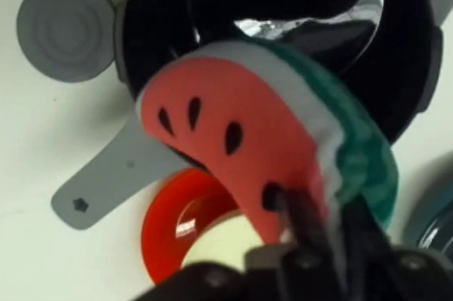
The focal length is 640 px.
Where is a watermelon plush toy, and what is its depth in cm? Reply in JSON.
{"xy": [244, 103], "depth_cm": 17.7}
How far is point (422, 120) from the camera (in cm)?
32.4
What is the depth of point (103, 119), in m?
0.334
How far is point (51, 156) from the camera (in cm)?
34.2
